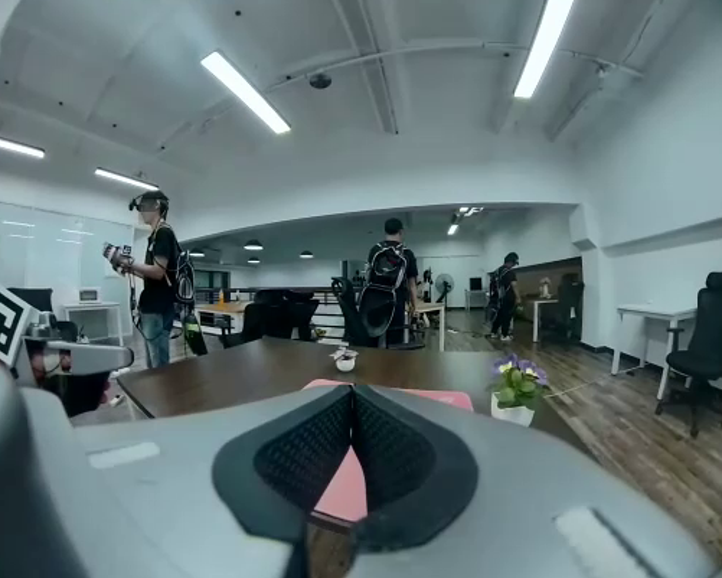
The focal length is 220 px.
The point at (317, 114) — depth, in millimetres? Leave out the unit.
2480
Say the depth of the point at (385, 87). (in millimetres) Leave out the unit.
1918
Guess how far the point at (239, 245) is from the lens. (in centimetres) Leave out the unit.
520.4
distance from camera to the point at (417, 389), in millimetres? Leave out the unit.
582
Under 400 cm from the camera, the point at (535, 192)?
yes
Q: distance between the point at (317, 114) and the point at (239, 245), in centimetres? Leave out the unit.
401.2
